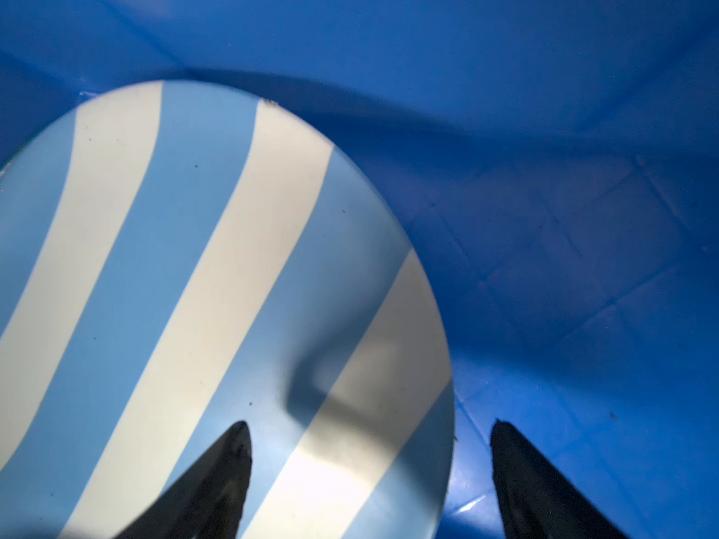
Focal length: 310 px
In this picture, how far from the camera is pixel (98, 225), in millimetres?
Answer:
122 mm
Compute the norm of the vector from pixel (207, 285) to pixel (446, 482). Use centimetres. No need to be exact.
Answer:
10 cm
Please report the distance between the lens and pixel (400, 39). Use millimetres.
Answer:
79 mm
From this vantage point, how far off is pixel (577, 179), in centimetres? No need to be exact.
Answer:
12 cm
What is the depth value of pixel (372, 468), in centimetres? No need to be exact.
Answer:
10 cm
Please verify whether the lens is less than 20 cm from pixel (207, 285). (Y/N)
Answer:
Y
